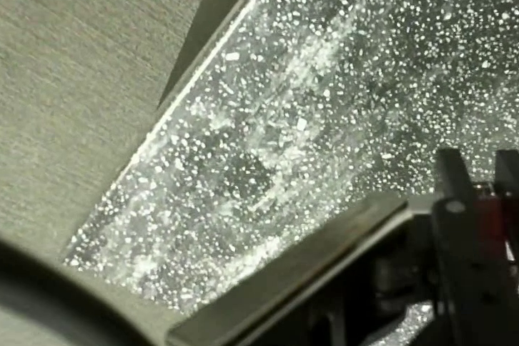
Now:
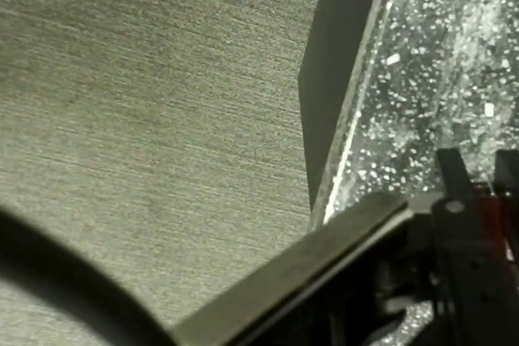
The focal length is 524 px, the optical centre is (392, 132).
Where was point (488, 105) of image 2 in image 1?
[302, 120]
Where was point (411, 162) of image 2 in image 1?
[221, 144]
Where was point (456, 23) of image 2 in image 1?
[296, 47]
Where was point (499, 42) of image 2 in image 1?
[327, 75]
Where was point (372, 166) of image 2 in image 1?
[185, 136]
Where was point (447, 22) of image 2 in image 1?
[289, 44]
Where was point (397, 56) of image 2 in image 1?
[236, 55]
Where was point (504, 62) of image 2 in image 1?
[326, 92]
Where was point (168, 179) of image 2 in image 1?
[33, 39]
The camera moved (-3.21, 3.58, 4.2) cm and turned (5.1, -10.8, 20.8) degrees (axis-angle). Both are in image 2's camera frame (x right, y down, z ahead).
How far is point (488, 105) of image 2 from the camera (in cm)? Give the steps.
Match in image 1: (302, 120)
Lens distortion: small
Corrected for the turn = (302, 120) rotated by (-5.1, 10.8, -20.8) degrees = (409, 180)
Parallax in x = 409 - 488 = -79 px
Pixels from centre = 409 - 392 = 17 px
Depth = (focal length · move right - pixels from centre · move ahead) / parallax = (524 · (-3.21) - 17 · 4.2) / (-79) = (-1682.04 - 71.4) / (-79) = -1753.44 / (-79) = 22.2 cm
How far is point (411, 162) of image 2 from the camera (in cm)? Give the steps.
Match in image 1: (221, 144)
Lens distortion: small
Corrected for the turn = (221, 144) rotated by (-5.1, 10.8, -20.8) degrees = (345, 230)
Parallax in y = 230 - 162 = 68 px
Pixels from centre = 230 - 132 = 98 px
Depth = (focal length · move down - pixels from centre · move ahead) / parallax = (524 · 3.58 - 98 · 4.2) / 68 = (1875.92 - 411.6) / 68 = 1464.32 / 68 = 21.5 cm
